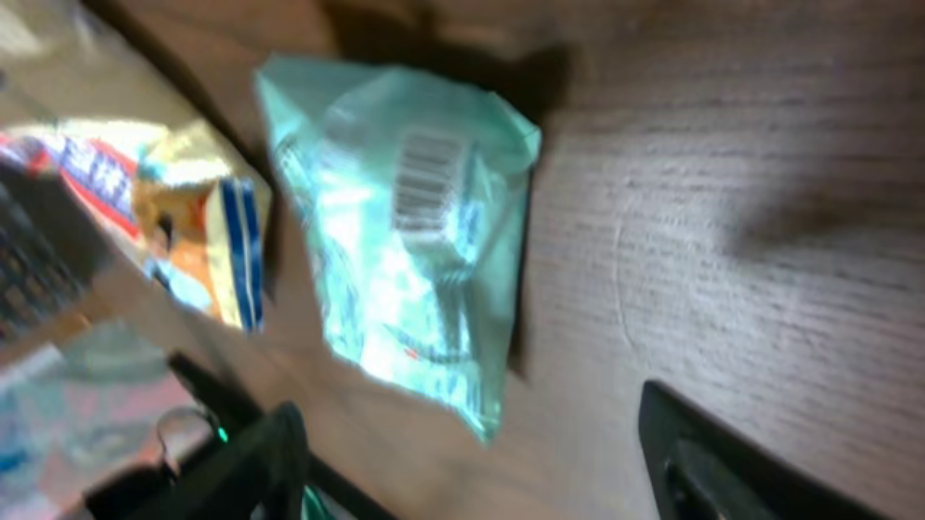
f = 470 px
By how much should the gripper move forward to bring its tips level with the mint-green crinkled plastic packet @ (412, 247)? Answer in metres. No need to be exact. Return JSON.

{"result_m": 0.03}

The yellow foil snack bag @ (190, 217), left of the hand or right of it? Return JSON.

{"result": "left"}

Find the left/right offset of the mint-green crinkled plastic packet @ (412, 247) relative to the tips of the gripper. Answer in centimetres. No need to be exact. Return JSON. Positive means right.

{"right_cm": -1}

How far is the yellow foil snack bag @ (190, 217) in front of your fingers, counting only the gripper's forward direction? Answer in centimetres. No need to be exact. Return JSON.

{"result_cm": 12}

